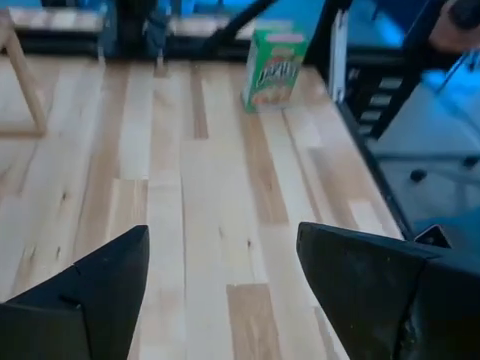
**Could you tell me how far to the left or right the green cereal box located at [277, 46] is from the fingers?
(A) left by 109 millimetres
(B) right by 109 millimetres**
B

**In this wrist-cam shot, should you move up or down to point straight at the green cereal box?
(A) down
(B) up**
B

**How far forward is the green cereal box, measured from the fingertips along where the gripper points?
(A) 405 millimetres
(B) 269 millimetres**
A

